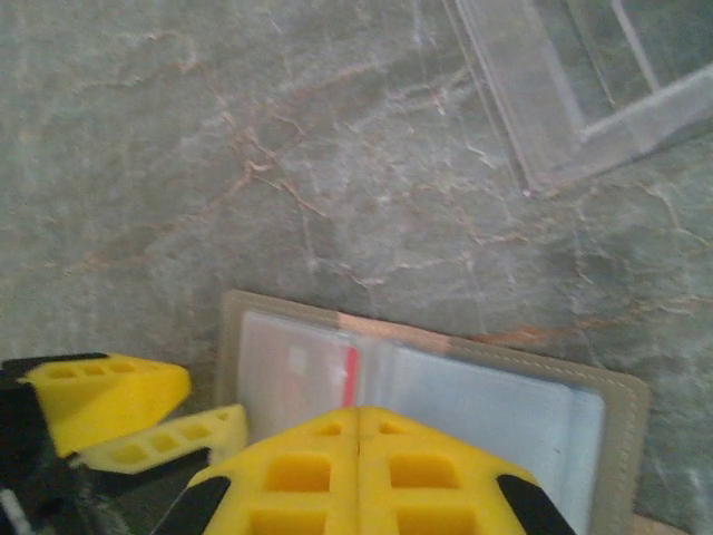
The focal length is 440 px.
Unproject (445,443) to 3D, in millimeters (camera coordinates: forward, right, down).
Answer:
(74, 14, 30)

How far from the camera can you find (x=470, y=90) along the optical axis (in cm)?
14.7

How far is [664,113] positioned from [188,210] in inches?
7.52

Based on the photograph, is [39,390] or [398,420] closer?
[398,420]

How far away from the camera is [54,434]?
0.167 meters

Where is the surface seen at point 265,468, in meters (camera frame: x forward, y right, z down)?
(0.068, -0.015, 0.032)

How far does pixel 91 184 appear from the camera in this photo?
0.246m

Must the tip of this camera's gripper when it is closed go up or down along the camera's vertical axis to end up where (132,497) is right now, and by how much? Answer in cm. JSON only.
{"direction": "down", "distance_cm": 3.0}

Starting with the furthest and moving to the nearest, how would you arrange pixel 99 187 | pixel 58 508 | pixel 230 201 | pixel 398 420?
pixel 99 187 > pixel 230 201 > pixel 58 508 > pixel 398 420

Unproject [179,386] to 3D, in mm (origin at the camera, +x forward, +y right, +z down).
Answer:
(204, -85, 58)

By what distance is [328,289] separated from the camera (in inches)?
6.84

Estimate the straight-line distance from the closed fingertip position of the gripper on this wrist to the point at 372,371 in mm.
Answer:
72

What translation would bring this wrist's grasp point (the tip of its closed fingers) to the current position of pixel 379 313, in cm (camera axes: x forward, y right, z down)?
(7.0, 0.6, -1.7)

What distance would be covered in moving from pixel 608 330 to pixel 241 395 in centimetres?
14.9

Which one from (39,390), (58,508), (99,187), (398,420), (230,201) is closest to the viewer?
(398,420)

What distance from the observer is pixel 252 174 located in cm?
19.1

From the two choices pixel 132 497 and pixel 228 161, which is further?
pixel 228 161

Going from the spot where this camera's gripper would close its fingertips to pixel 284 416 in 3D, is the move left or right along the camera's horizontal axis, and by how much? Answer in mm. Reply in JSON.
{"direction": "left", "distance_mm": 33}

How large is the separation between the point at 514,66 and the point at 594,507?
140 millimetres

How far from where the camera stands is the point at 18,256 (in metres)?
0.283

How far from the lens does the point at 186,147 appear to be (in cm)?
21.0

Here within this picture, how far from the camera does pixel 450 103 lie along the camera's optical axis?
0.494 feet

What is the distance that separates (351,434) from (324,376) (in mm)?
99

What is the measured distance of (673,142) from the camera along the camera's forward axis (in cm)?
12.1

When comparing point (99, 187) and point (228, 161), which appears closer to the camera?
point (228, 161)

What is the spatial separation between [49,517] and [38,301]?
203 mm

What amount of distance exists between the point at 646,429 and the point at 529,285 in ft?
0.170
